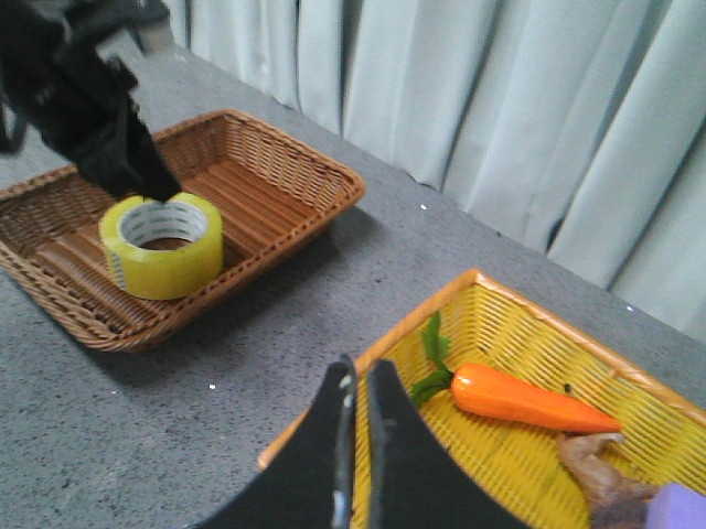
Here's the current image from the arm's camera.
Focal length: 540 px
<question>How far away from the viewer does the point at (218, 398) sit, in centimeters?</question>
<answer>46.0</answer>
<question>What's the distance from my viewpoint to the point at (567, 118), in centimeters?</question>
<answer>55.1</answer>
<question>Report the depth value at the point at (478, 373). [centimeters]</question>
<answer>45.7</answer>
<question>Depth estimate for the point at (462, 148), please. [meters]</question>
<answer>0.692</answer>
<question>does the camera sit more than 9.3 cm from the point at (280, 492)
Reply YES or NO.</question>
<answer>NO.</answer>
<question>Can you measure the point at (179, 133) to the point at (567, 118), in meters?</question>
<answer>0.435</answer>
